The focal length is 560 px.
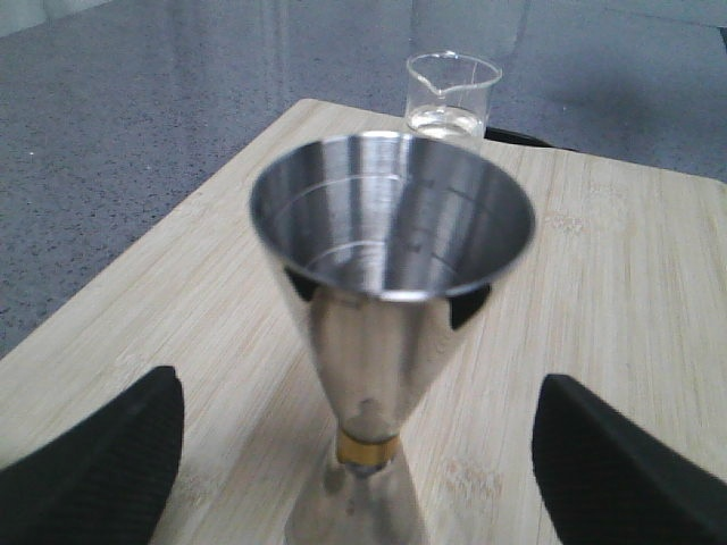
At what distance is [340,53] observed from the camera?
0.528m

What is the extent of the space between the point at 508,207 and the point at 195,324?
0.159m

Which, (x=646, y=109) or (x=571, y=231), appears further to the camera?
(x=646, y=109)

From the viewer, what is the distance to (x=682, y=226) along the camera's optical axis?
297mm

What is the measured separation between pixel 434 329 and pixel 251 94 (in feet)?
1.301

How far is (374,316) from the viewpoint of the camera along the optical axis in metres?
0.082

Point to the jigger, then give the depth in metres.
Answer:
(393,243), 0.119 metres

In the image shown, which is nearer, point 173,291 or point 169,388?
point 169,388

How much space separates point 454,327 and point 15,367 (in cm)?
18.2

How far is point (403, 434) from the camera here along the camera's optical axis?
0.189 meters

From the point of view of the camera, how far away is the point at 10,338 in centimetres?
23.5

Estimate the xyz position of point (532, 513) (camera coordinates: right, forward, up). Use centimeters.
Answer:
(5.1, 17.1, -8.0)

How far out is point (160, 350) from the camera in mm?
212

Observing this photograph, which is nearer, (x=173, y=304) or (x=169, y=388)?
(x=169, y=388)

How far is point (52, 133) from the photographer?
376 mm

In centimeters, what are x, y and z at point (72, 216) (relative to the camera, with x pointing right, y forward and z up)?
(-15.8, 30.5, 1.8)

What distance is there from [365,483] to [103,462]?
0.072 meters

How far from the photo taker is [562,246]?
279 millimetres
